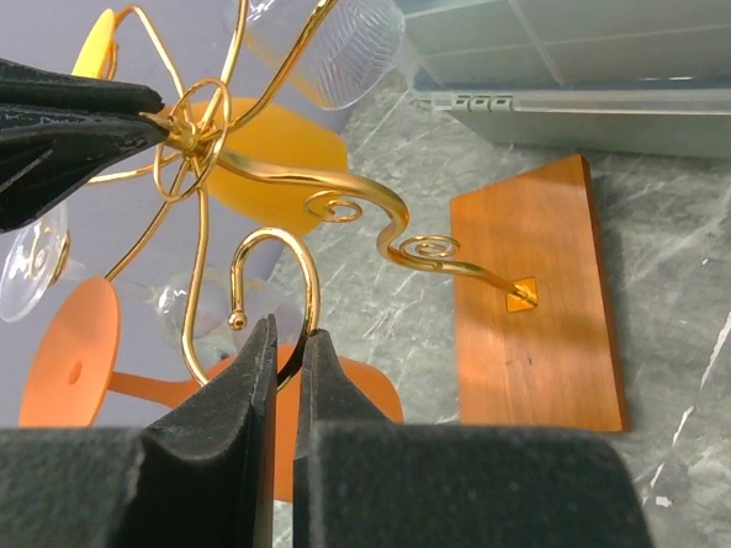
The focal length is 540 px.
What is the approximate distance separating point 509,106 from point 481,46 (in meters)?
0.051

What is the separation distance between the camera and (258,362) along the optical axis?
110mm

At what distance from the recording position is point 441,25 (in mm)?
383

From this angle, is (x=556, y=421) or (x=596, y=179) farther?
(x=596, y=179)

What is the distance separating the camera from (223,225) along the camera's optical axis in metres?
0.675

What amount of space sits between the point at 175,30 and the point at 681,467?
0.629 metres

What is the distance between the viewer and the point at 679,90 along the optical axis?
0.325 meters

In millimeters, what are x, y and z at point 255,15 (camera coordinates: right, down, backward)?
(-60, -140, -283)

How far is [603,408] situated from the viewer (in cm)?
37.9

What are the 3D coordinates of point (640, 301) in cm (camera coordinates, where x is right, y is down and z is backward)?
(19.8, 2.0, -40.7)

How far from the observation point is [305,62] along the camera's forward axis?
12.02 inches

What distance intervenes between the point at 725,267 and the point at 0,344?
2.250 ft

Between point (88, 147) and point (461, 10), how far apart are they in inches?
10.52

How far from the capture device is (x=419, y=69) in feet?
1.493

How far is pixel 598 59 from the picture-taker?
0.343m

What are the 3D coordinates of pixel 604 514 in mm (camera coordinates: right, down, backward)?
(14, 14, -32)

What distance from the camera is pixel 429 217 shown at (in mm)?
574

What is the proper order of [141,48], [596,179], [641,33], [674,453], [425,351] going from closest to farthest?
1. [641,33]
2. [674,453]
3. [596,179]
4. [425,351]
5. [141,48]

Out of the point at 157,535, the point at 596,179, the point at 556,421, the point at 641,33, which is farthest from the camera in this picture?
the point at 596,179

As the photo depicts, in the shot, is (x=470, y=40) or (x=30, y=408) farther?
(x=470, y=40)

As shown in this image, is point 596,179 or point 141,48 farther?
point 141,48

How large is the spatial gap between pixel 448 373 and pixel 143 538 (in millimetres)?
468

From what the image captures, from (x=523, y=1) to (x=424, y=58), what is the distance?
11.6 cm
